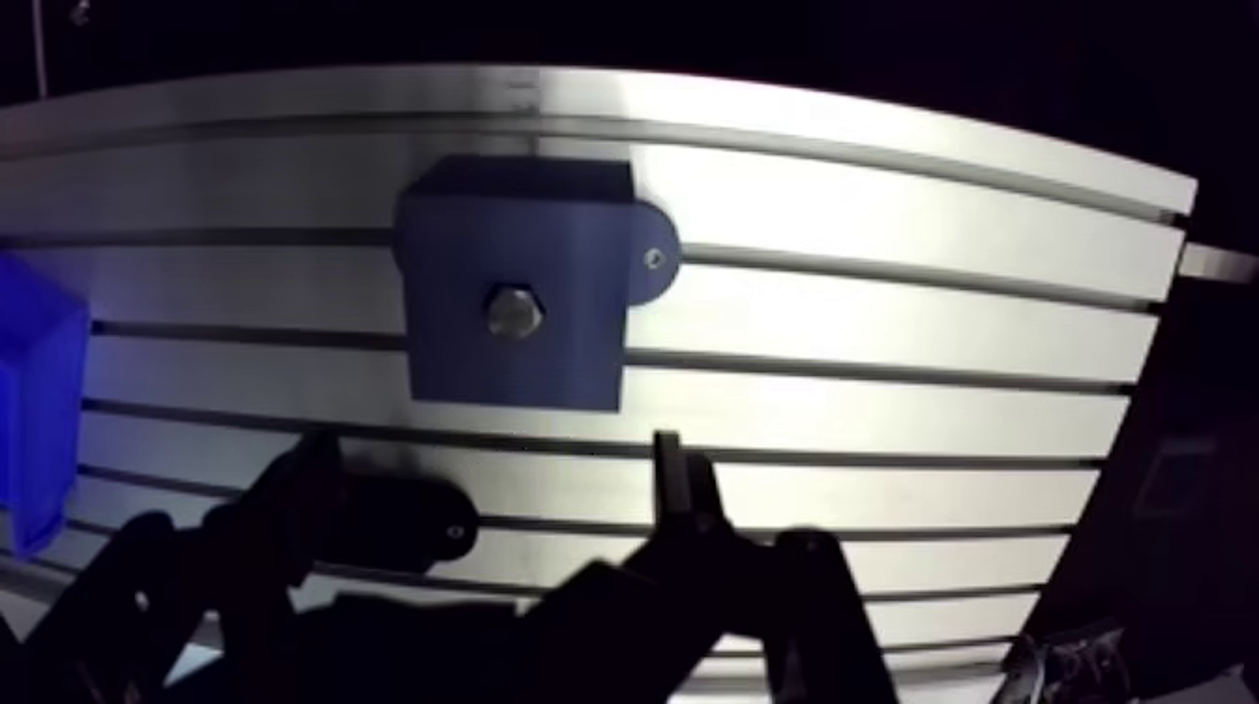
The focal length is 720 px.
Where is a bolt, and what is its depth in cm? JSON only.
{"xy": [514, 311], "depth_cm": 22.7}
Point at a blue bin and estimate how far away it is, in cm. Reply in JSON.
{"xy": [45, 321], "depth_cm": 27.2}
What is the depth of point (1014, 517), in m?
0.365
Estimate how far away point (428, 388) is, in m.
0.243
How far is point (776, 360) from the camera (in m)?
0.325
